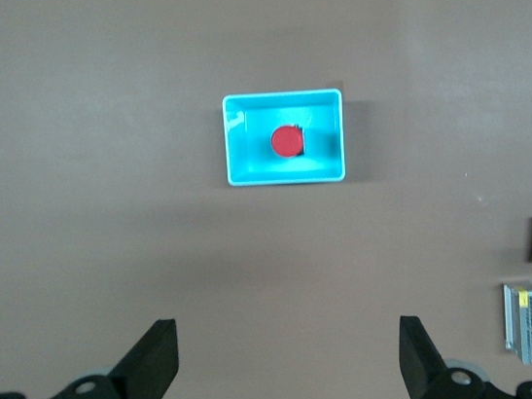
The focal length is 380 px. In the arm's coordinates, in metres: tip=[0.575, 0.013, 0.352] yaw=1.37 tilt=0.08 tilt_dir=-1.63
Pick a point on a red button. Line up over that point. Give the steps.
Red button: at (286, 140)
Spot straight below the gripper: (327, 202)
Gap right in the image ≈ -0.043 m
Gap up in the image ≈ 0.086 m
Image right, in the arm's axes = (cos(yaw), sin(yaw)) = (cos(1.37), sin(1.37)) = (0.199, 0.980)
Image up, in the arm's axes = (-sin(yaw), cos(yaw)) = (-0.980, 0.199)
Move = gap right · image right + gap up · image up = -0.043 · (0.199, 0.980) + 0.086 · (-0.980, 0.199) = (-0.093, -0.025) m
New position = tip + move = (0.575, 0.013) + (-0.093, -0.025) = (0.482, -0.012) m
Distance to move = √((-0.093)² + (-0.025)²) = 0.096 m
Lined up to begin with (within 0.02 m)? 0.096 ≥ 0.02, so no
